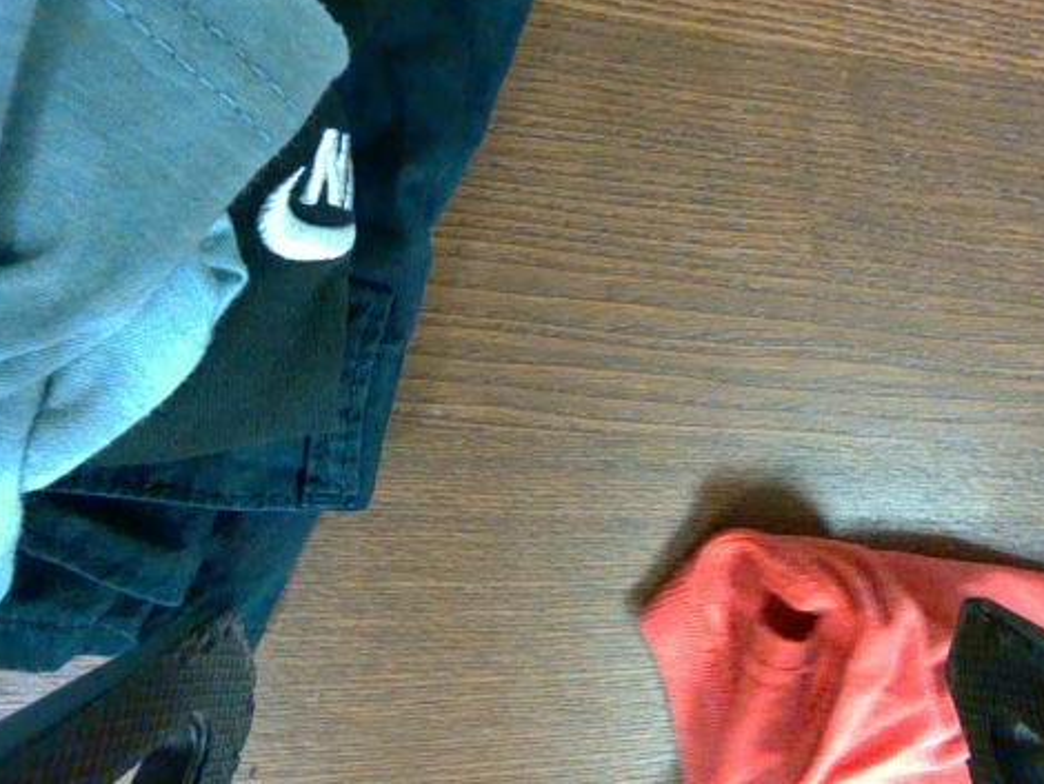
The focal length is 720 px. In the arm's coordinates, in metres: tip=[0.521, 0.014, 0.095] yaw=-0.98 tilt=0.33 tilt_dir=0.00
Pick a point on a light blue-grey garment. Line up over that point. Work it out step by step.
Light blue-grey garment: pixel (103, 98)
Going straight down, the gripper lands at: (529, 442)
Gap right in the image ≈ -0.060 m
Gap up in the image ≈ 0.069 m
Image right, in the arm's axes = (cos(yaw), sin(yaw)) = (cos(-0.98), sin(-0.98)) = (0.557, -0.830)
Image up, in the arm's axes = (-sin(yaw), cos(yaw)) = (0.830, 0.557)
Move = gap right × image right + gap up × image up = -0.060 × (0.557, -0.830) + 0.069 × (0.830, 0.557) = (0.024, 0.088) m
New position = tip + move = (0.521, 0.014) + (0.024, 0.088) = (0.545, 0.102) m
Distance to move = √(0.024² + 0.088²) = 0.091 m
Lined up before the move (within 0.02 m)? 0.091 ≥ 0.02, so no
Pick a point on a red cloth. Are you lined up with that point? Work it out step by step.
Red cloth: pixel (798, 625)
Going straight down, the gripper lands at: (529, 442)
Gap right in the image ≈ 0.076 m
Gap up in the image ≈ -0.056 m
Image right, in the arm's axes = (cos(yaw), sin(yaw)) = (cos(-0.98), sin(-0.98)) = (0.557, -0.830)
Image up, in the arm's axes = (-sin(yaw), cos(yaw)) = (0.830, 0.557)
Move = gap right × image right + gap up × image up = 0.076 × (0.557, -0.830) + (-0.056) × (0.830, 0.557) = (-0.004, -0.094) m
New position = tip + move = (0.521, 0.014) + (-0.004, -0.094) = (0.517, -0.080) m
Distance to move = √((-0.004)² + (-0.094)²) = 0.094 m
Lined up (within 0.02 m)? 0.094 ≥ 0.02, so no
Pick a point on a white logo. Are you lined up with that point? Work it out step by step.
White logo: pixel (305, 240)
Going straight down, the gripper lands at: (529, 442)
Gap right in the image ≈ -0.045 m
Gap up in the image ≈ 0.052 m
Image right, in the arm's axes = (cos(yaw), sin(yaw)) = (cos(-0.98), sin(-0.98)) = (0.557, -0.830)
Image up, in the arm's axes = (-sin(yaw), cos(yaw)) = (0.830, 0.557)
Move = gap right × image right + gap up × image up = -0.045 × (0.557, -0.830) + 0.052 × (0.830, 0.557) = (0.018, 0.066) m
New position = tip + move = (0.521, 0.014) + (0.018, 0.066) = (0.539, 0.080) m
Distance to move = √(0.018² + 0.066²) = 0.068 m
Lined up (within 0.02 m)? 0.068 ≥ 0.02, so no
